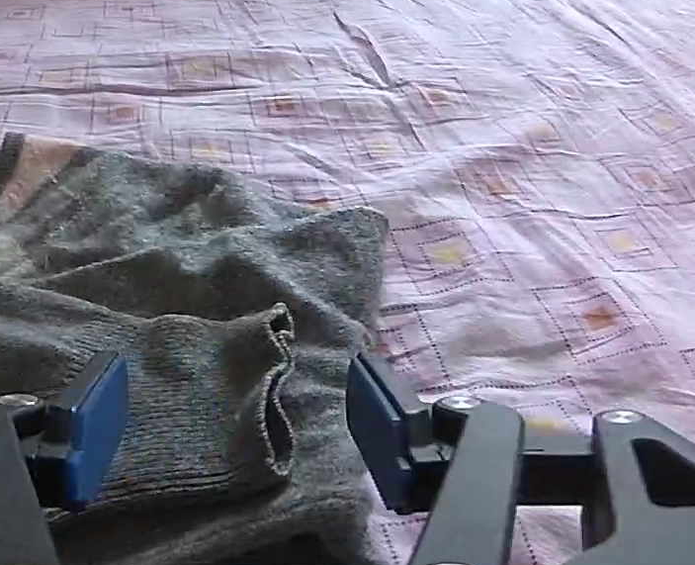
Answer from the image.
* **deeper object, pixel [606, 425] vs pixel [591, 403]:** Pixel [591, 403]
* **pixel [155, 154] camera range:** 12.3 in
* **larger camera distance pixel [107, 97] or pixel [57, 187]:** Pixel [107, 97]
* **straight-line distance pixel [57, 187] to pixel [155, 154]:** 2.0 in
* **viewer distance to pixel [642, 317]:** 9.8 in
